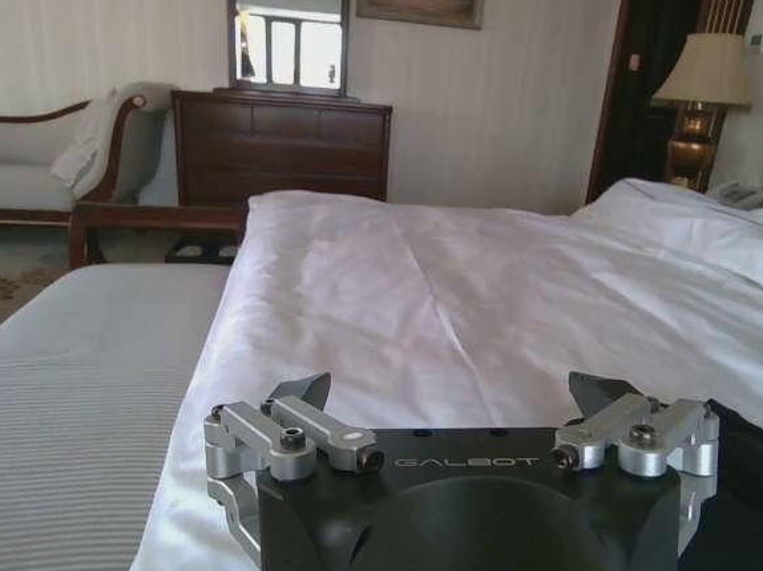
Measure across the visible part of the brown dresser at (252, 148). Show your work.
True span ≈ 112.3 cm
Endpoints: (177, 148), (387, 148)
Span in pixels = 387 − 177 = 210 px
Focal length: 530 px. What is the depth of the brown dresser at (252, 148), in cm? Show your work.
Distance from the camera = focal length × true span ÷ span in pixels = 530 × 112.3 ÷ 210 = 283.4 cm
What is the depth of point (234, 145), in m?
2.806
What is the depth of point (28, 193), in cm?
249.3
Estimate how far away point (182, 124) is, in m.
2.723
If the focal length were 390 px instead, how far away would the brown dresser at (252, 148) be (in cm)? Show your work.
Distance from the camera = focal length × true span ÷ span in pixels = 390 × 112.3 ÷ 210 = 208.6 cm
